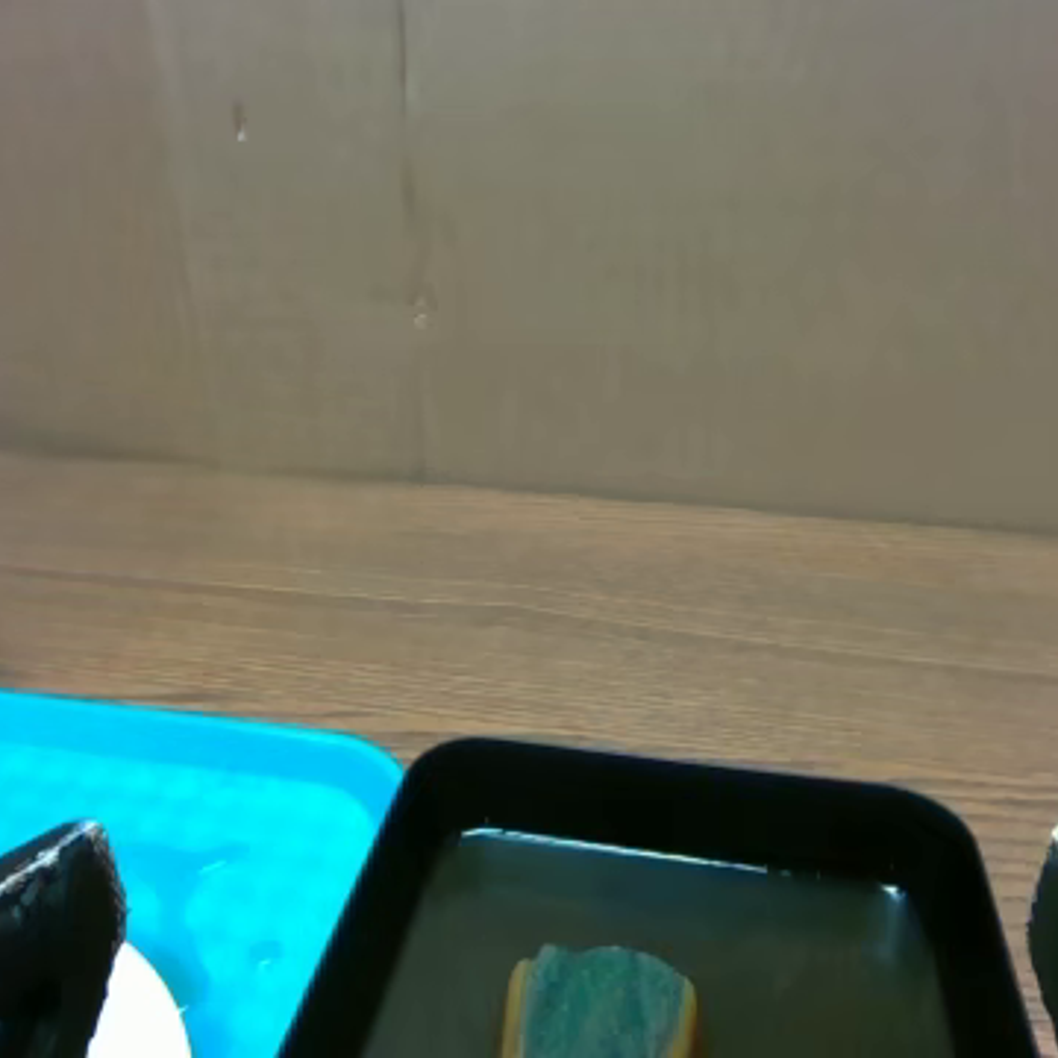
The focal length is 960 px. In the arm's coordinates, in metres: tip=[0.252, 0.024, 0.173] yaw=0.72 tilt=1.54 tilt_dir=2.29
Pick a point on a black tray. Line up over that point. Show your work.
Black tray: at (792, 883)
Going straight down, the gripper lands: below the image
Offset right in the image ≈ 0.082 m
Offset up in the image ≈ 0.174 m
Image right, in the arm's axes = (cos(yaw), sin(yaw)) = (cos(0.72), sin(0.72)) = (0.752, 0.659)
Image up, in the arm's axes = (-sin(yaw), cos(yaw)) = (-0.659, 0.752)
Move = offset right · image right + offset up · image up = 0.082 · (0.752, 0.659) + 0.174 · (-0.659, 0.752) = (-0.053, 0.185) m
Target = tip + move = (0.252, 0.024) + (-0.053, 0.185) = (0.199, 0.209) m
Distance to move = √((-0.053)² + 0.185²) = 0.192 m
Lined up before moving (within 0.02 m)? 0.192 ≥ 0.02, so no
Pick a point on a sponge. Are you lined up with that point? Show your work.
Sponge: at (601, 1003)
Going straight down, the gripper lands: below the image
Offset right in the image ≈ 0.012 m
Offset up in the image ≈ 0.103 m
Image right, in the arm's axes = (cos(yaw), sin(yaw)) = (cos(0.72), sin(0.72)) = (0.752, 0.659)
Image up, in the arm's axes = (-sin(yaw), cos(yaw)) = (-0.659, 0.752)
Move = offset right · image right + offset up · image up = 0.012 · (0.752, 0.659) + 0.103 · (-0.659, 0.752) = (-0.059, 0.085) m
Target = tip + move = (0.252, 0.024) + (-0.059, 0.085) = (0.193, 0.109) m
Distance to move = √((-0.059)² + 0.085²) = 0.103 m
Lined up (within 0.02 m)? 0.103 ≥ 0.02, so no
